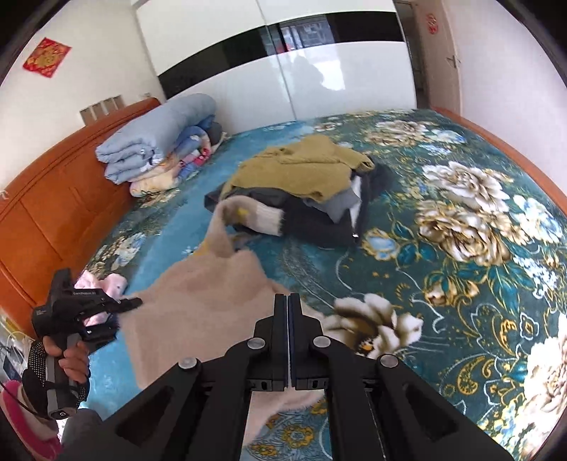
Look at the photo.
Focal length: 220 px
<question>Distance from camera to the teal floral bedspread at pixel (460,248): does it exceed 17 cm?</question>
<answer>Yes.</answer>
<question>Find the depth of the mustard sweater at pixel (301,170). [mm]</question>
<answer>~426 mm.</answer>
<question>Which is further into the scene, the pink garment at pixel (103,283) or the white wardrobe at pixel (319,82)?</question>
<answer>The white wardrobe.</answer>
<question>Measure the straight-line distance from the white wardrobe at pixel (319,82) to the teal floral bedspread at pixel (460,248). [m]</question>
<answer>~1.619 m.</answer>
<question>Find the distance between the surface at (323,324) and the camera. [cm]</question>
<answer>~30.9 cm.</answer>
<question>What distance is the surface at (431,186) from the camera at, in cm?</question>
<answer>~46.5 cm.</answer>
